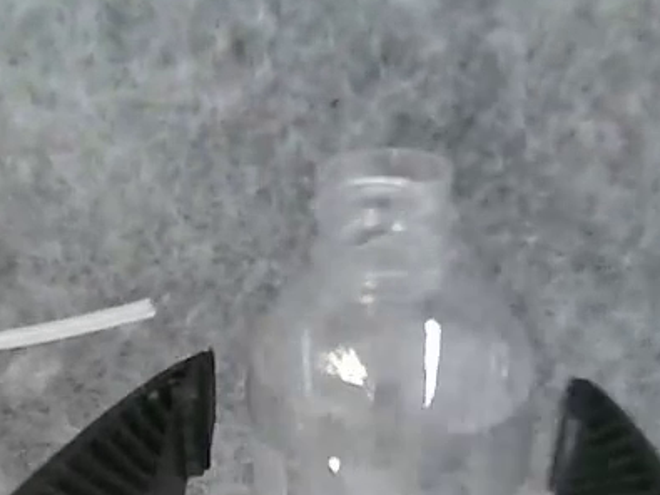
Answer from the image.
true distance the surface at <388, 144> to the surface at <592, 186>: 0.036 metres
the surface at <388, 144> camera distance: 0.123 metres
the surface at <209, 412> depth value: 0.127 metres
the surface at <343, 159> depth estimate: 0.123 metres
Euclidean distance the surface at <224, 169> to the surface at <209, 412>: 0.041 metres
